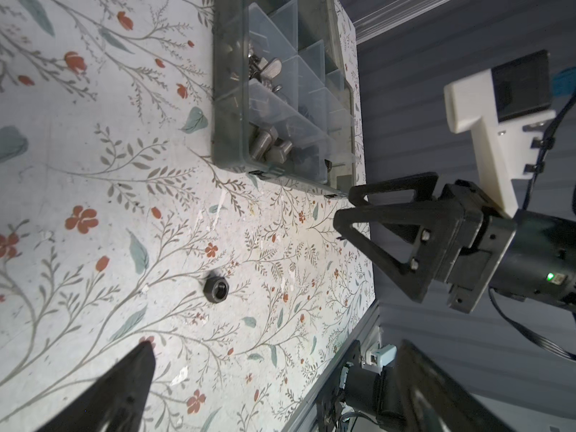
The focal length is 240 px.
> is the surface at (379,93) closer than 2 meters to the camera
Yes.
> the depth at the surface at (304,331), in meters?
Approximately 0.370 meters.
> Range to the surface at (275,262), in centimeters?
Somewhere near 31.5 centimeters.
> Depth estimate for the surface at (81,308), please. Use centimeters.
I'd say 14.3 centimeters.
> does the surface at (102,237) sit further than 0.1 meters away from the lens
Yes.
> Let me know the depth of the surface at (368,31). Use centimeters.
Close to 69.4 centimeters.
